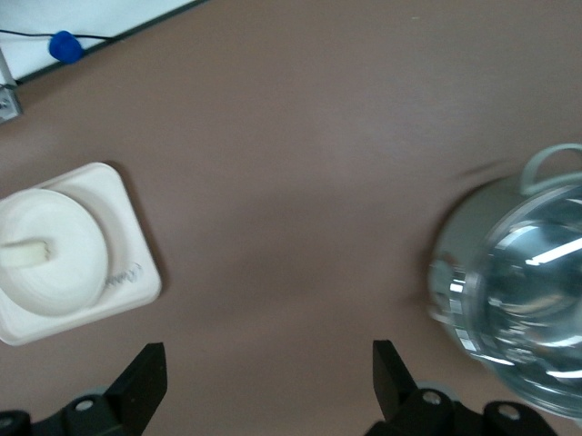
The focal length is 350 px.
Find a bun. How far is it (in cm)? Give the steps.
Pixel: (23, 255)
Endpoints: (23, 242), (26, 266)
Apparent size = √((26 - 23)² + (266 - 242)²) = 24 px
Real size ≈ 3.7 cm
Depth = focal length × real size / apparent size = 350 × 3.7 / 24 = 54.0 cm
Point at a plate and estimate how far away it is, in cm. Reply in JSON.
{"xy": [63, 272], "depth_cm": 54.6}
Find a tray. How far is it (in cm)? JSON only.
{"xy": [124, 219], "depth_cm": 52.1}
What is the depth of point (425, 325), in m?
0.490
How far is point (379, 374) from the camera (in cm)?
13.6
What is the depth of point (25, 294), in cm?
55.2
